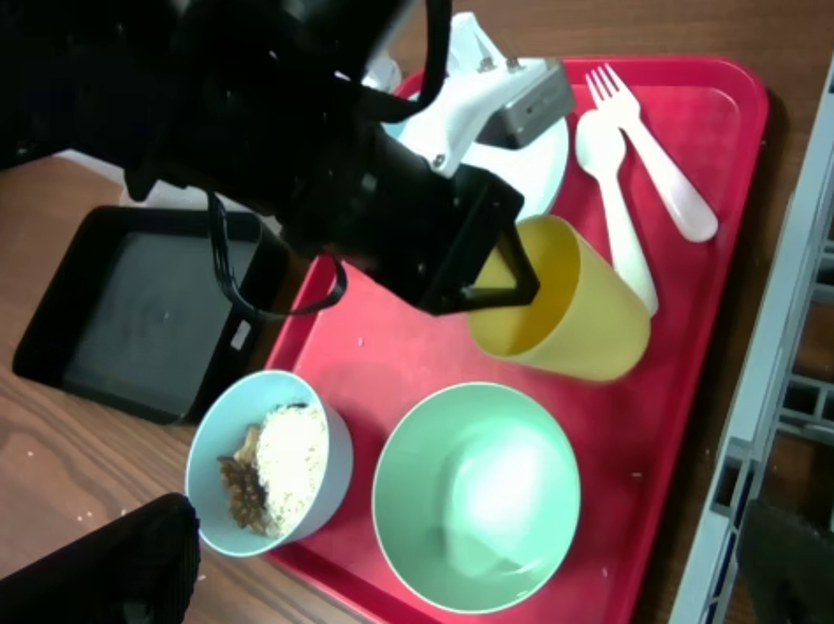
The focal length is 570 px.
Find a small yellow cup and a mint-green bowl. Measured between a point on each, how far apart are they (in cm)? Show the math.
Small yellow cup: pixel (588, 308), depth ≈ 26.8 cm
Mint-green bowl: pixel (477, 493), depth ≈ 34.9 cm
Offset across the image ≈ 12.3 cm
Depth offset = 34.9 - 26.8 = 8.1 cm
Total distance = √(offset across the image² + depth offset²) = √(12.3² + 8.1²) = 14.7 cm
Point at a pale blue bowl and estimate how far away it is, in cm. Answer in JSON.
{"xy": [271, 461], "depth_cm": 39.8}
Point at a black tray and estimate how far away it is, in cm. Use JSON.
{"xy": [120, 317], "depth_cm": 55.7}
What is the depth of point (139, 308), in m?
0.55
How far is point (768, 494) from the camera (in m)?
0.29
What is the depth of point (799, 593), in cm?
7.9
